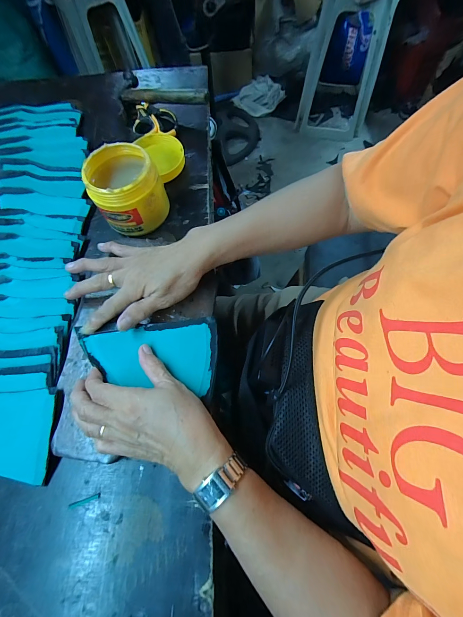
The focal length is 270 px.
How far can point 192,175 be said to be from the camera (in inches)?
17.39

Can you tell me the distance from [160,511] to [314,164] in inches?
60.33

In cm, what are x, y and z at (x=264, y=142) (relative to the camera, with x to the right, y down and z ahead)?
(17.8, -88.5, 146.9)

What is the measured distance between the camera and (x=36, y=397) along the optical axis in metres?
0.299

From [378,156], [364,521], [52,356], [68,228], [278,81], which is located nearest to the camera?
[364,521]

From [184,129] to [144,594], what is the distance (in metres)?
0.628

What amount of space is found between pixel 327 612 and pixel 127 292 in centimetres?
32.4

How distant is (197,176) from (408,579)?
49.5cm

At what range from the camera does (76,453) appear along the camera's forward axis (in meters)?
0.282

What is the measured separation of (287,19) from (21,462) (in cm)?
199.4

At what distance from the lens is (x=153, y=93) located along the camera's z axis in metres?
0.486

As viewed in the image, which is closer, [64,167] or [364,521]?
[364,521]

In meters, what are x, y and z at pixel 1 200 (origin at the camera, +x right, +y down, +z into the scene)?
(-0.369, -0.174, 0.441)

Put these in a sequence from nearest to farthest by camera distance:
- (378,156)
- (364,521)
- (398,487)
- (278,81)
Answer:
(398,487) → (364,521) → (378,156) → (278,81)

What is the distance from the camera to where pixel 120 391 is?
261 millimetres

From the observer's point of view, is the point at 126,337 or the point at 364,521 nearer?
the point at 364,521

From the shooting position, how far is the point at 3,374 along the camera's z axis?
31.7 cm

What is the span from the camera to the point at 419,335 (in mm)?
189

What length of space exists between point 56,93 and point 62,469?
68.8 cm

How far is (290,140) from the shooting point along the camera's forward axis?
146.4cm

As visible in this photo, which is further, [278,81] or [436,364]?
[278,81]

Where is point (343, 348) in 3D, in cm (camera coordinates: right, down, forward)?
(9.7, 3.5, 23.8)

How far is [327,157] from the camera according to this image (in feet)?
4.554
